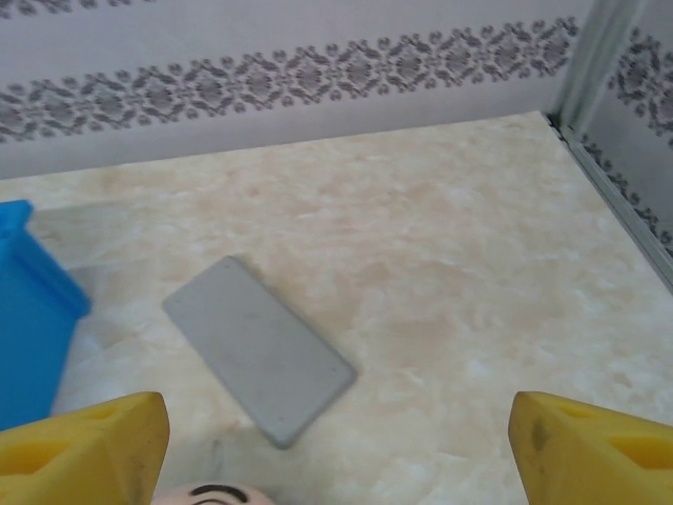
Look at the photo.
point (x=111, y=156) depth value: 54 centimeters.
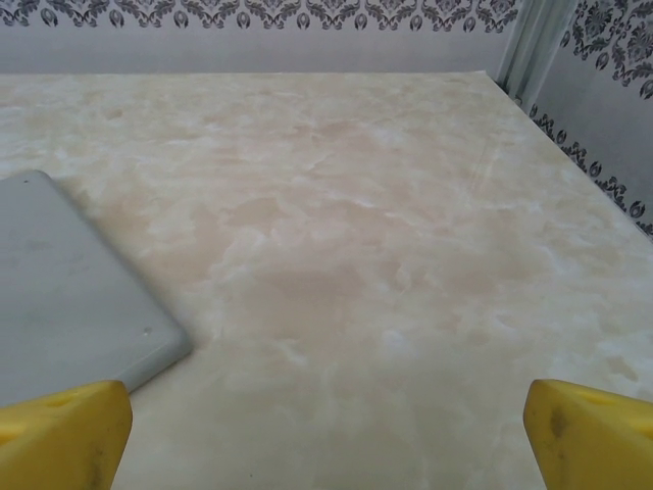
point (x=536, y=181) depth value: 30 centimeters.
